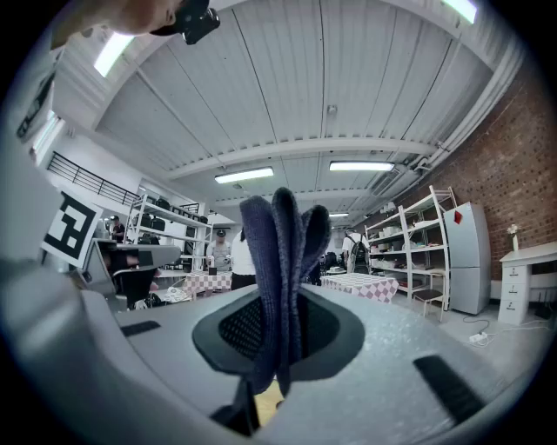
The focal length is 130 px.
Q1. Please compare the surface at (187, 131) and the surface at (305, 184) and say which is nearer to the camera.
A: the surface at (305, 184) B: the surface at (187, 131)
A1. B

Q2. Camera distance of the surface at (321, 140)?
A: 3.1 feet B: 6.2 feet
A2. B

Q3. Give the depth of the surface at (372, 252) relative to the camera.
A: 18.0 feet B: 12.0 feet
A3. B

